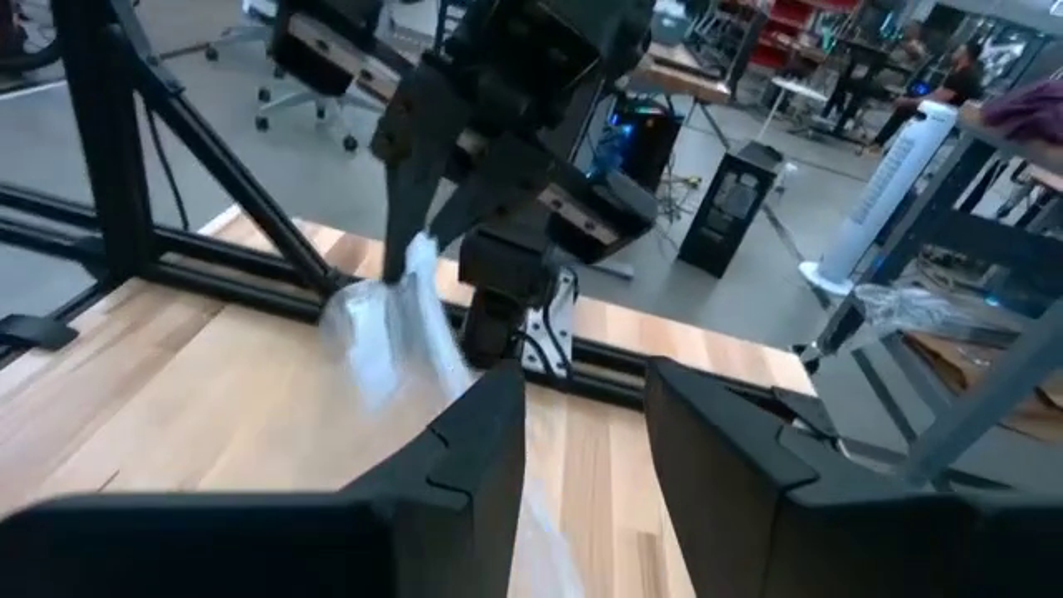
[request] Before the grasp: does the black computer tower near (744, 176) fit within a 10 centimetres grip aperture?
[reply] no
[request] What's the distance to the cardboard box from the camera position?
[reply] 135.1 centimetres
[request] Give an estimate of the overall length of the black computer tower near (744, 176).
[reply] 61.7 centimetres
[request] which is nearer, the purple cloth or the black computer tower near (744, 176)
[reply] the purple cloth
